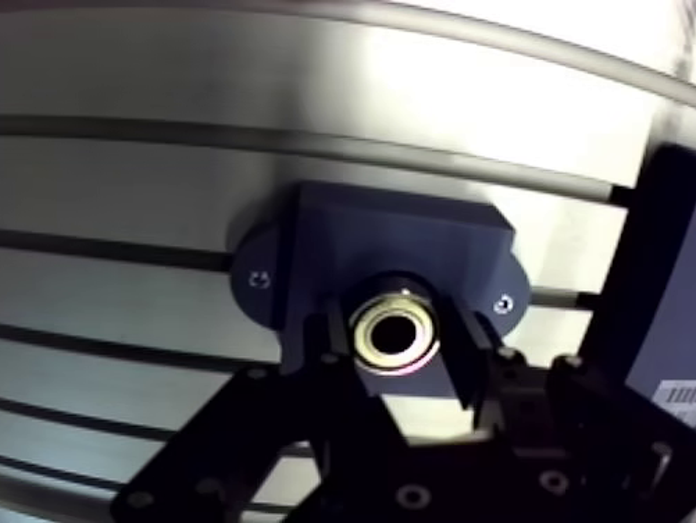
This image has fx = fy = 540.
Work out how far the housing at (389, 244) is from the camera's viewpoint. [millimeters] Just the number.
177
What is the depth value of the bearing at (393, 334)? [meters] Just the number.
0.183
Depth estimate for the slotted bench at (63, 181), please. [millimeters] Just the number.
184
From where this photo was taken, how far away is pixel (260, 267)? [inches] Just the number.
7.7
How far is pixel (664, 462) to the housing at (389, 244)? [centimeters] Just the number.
11.0
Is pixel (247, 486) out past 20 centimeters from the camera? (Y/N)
N
